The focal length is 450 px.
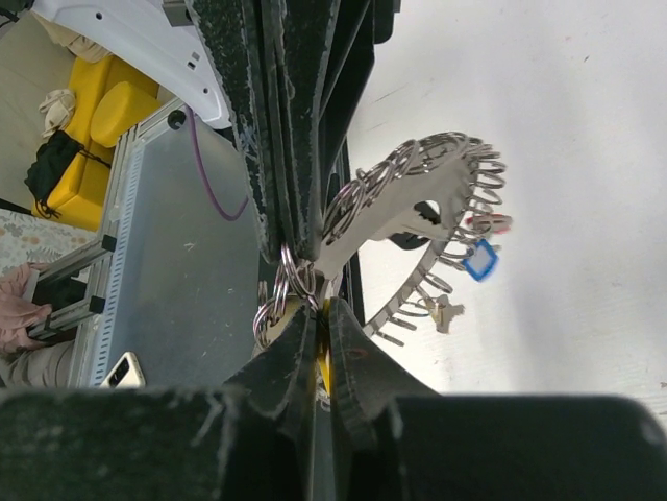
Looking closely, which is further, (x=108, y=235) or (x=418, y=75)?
(x=108, y=235)

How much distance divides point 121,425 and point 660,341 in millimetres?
390

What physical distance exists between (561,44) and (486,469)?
0.532m

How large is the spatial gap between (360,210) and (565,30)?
17.14 inches

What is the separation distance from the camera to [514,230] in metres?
0.418

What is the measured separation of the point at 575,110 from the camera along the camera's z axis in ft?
1.391

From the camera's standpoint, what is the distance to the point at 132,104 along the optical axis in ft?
7.502

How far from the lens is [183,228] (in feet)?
2.417

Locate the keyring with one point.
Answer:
(418, 198)

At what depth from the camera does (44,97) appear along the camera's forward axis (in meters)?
2.637

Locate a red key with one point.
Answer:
(495,222)

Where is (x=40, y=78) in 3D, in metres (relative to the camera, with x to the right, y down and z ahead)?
(-1.752, -1.023, 2.647)

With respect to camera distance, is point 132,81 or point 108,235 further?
point 132,81

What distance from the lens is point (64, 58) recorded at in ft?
9.149

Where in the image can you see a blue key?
(480, 260)

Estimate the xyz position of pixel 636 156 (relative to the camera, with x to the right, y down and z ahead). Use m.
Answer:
(0.255, -0.079, 0.379)

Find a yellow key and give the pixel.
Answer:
[324, 365]

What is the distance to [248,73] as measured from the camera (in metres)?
0.107

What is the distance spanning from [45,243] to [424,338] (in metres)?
2.465

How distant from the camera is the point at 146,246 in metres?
0.785

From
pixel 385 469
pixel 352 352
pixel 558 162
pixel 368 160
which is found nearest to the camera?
pixel 385 469
